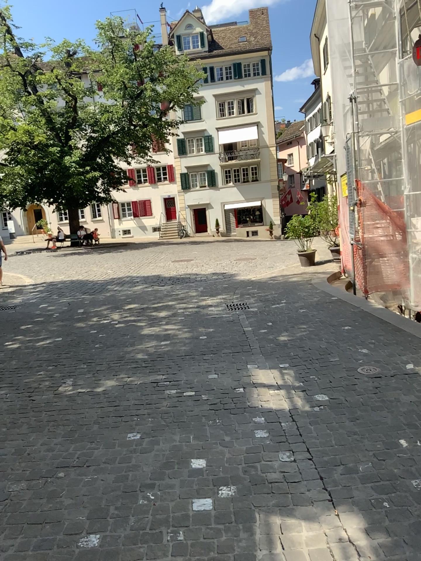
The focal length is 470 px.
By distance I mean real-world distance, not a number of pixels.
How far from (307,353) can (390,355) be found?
0.79 metres

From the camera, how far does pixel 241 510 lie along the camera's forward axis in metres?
2.35

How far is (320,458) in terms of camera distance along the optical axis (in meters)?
2.79

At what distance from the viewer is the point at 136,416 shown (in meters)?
3.58

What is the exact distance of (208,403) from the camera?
3748 mm

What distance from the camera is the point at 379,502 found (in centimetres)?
233

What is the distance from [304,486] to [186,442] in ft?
2.93

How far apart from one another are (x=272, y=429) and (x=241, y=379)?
3.40 ft

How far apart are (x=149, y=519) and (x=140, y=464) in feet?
1.83

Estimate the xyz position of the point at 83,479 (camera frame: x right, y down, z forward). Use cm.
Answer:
(-75, 118, 274)

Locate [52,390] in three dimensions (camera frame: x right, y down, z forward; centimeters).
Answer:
(-145, 101, 427)

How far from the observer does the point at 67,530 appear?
2.28 meters

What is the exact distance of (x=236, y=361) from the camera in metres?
4.73

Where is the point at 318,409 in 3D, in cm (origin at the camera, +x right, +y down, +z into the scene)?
(79, 97, 346)

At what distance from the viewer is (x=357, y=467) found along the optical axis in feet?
8.69

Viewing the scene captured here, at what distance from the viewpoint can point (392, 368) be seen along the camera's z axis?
4.10 meters

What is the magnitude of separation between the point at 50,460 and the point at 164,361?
1.98 meters
